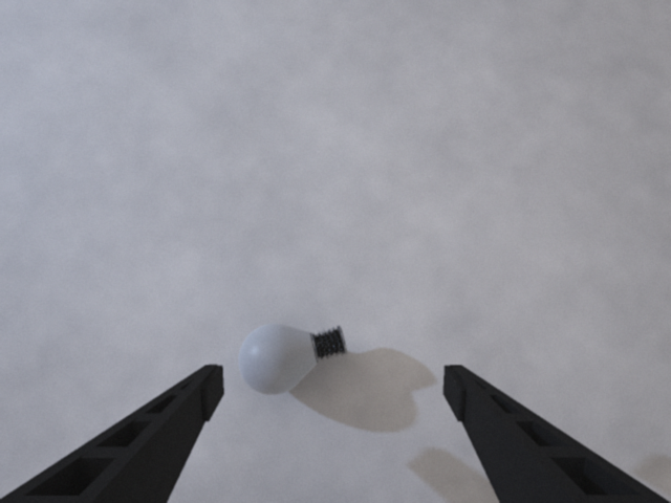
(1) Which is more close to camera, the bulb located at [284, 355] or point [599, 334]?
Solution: the bulb located at [284, 355]
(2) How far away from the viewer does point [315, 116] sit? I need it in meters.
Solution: 0.202 m
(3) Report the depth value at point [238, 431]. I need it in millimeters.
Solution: 160 mm
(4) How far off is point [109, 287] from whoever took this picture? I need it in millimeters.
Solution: 172 mm
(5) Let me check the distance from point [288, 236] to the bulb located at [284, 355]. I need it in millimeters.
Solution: 66 mm
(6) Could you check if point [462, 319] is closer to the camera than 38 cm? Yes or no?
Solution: yes
